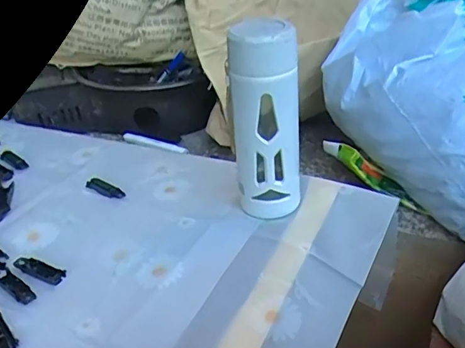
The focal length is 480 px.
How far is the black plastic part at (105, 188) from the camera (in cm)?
61.2
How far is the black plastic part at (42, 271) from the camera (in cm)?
50.3
